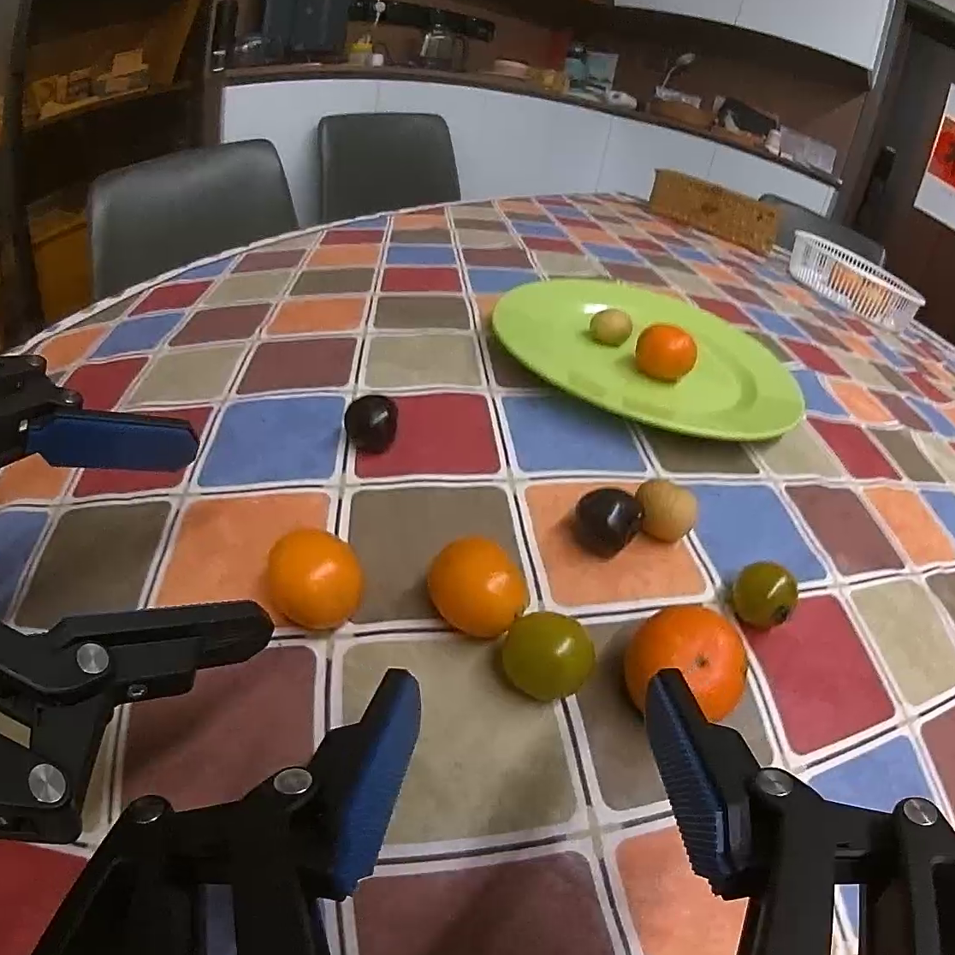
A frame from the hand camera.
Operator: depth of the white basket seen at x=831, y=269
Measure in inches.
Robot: I'd estimate 26.7 inches.
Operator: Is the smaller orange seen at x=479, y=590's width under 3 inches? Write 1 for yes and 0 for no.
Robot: 1
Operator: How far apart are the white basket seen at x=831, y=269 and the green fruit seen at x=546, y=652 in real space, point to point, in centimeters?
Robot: ~84.9 centimeters
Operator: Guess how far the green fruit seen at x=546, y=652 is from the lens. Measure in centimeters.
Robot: 15.7 centimeters, roughly.
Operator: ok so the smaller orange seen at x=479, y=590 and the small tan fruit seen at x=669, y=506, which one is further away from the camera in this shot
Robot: The small tan fruit is farther.
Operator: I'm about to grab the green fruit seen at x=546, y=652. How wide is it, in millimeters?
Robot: 28 millimeters or so.
